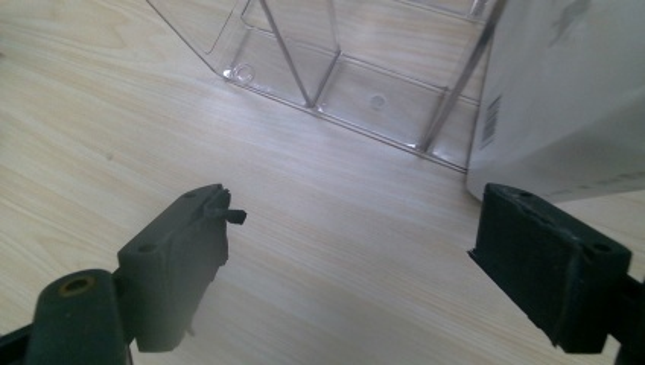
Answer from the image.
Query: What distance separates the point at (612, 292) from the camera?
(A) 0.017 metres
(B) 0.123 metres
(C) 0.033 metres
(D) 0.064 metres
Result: (D)
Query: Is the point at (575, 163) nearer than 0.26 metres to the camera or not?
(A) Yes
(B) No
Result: (A)
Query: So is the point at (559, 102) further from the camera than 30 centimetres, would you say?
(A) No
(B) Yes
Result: (A)
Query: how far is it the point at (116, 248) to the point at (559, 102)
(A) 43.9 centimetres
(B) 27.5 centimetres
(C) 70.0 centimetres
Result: (B)
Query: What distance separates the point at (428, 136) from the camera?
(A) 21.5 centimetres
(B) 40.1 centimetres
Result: (A)
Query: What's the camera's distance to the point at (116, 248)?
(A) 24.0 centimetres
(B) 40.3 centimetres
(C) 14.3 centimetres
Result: (A)
